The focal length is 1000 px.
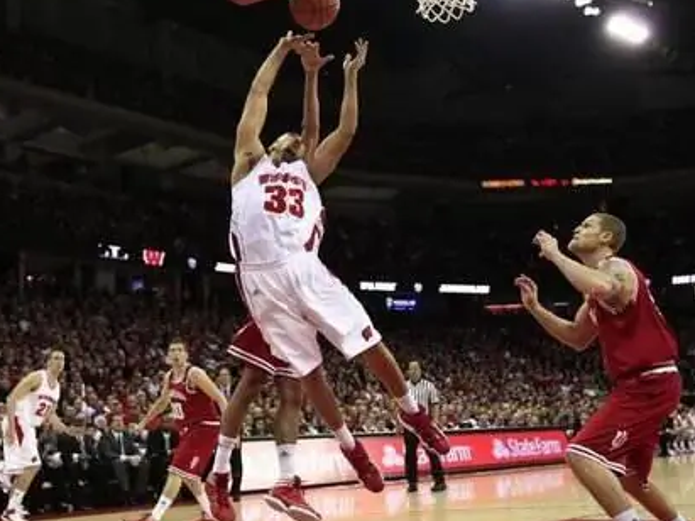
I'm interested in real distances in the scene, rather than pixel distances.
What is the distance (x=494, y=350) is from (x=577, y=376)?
2.86 meters

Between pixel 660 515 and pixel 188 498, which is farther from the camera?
pixel 188 498

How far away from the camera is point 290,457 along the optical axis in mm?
6172

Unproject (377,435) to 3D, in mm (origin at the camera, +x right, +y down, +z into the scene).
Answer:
(530, 3045, 17251)

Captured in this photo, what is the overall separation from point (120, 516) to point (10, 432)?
1.81 meters

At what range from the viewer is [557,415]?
2434 cm

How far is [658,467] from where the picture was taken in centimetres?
1799

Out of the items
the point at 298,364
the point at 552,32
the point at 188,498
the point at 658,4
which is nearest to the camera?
the point at 298,364

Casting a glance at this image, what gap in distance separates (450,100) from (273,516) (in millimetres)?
25784

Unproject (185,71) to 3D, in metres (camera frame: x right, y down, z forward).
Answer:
(-4.84, -5.62, 29.87)

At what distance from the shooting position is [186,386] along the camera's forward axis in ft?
31.9

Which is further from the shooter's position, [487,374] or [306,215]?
[487,374]

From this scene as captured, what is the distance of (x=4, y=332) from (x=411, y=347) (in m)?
14.1

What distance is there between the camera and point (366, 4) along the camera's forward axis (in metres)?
27.5

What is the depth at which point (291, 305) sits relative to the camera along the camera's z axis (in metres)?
5.49

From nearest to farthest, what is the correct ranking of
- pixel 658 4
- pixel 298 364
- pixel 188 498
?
pixel 298 364, pixel 188 498, pixel 658 4

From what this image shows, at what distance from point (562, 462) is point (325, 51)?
568 inches

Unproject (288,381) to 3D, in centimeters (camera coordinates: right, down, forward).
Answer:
(-36, 73, 603)

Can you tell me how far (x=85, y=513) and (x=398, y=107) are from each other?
964 inches

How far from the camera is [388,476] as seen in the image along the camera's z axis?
1697 centimetres

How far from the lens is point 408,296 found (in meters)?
34.2

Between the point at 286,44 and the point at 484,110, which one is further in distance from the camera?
the point at 484,110

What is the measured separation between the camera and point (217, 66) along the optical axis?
1214 inches
